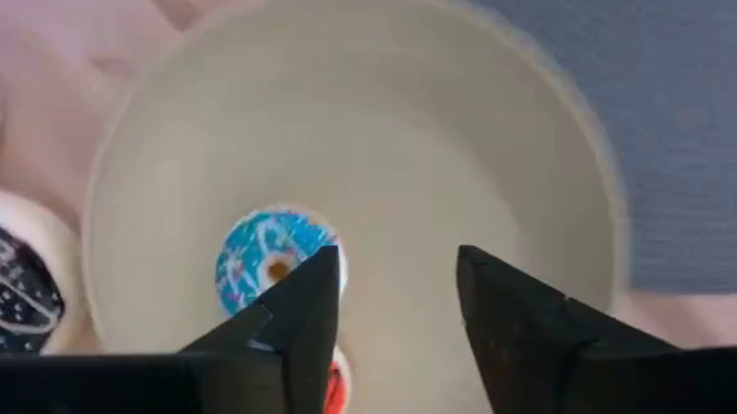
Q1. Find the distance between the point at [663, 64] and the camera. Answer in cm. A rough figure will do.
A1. 16 cm

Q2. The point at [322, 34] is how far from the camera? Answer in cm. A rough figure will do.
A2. 15 cm

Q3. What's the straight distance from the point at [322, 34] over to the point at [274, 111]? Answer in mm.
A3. 37 mm

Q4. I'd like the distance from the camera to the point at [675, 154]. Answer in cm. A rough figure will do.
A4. 17 cm

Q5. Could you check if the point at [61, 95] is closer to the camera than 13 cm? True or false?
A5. false

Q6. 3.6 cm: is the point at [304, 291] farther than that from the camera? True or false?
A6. true

